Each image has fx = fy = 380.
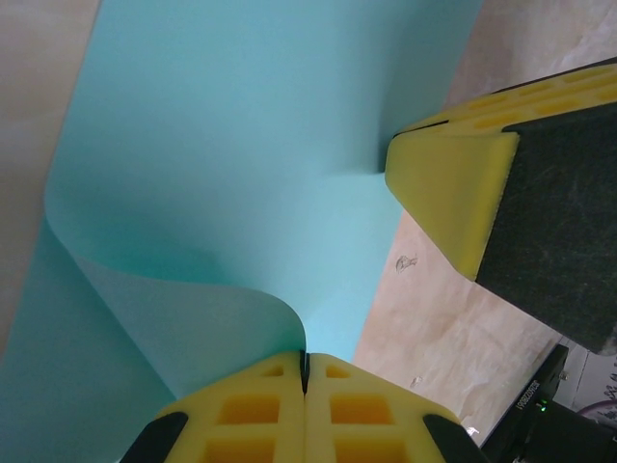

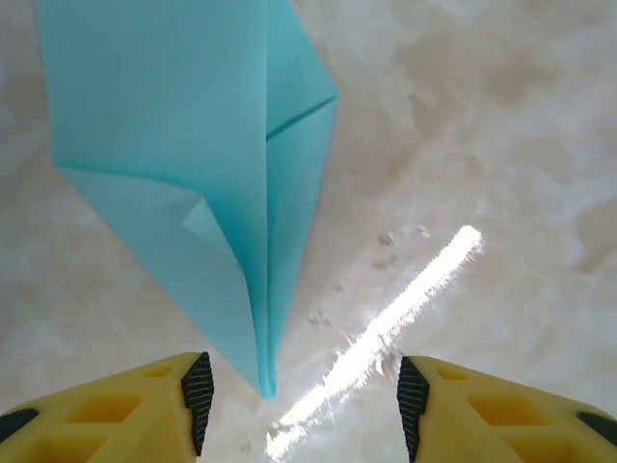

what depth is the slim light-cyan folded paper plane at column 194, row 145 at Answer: approximately 14.7cm
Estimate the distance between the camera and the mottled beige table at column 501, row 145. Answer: approximately 16.3cm
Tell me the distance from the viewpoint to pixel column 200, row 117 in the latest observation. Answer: approximately 14.7cm
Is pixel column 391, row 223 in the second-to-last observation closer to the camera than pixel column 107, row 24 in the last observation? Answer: yes
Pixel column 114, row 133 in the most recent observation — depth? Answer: approximately 15.4cm
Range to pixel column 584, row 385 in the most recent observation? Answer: approximately 17.6cm
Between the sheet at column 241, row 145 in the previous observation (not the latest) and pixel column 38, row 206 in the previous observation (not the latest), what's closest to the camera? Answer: pixel column 38, row 206 in the previous observation (not the latest)
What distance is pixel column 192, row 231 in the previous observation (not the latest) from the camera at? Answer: approximately 8.0cm
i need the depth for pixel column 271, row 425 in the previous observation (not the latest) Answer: approximately 6.0cm
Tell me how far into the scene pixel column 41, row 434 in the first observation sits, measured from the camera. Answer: approximately 7.1cm
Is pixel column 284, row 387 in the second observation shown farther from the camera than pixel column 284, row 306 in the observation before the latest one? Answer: yes
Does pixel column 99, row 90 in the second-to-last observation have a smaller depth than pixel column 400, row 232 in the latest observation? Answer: yes
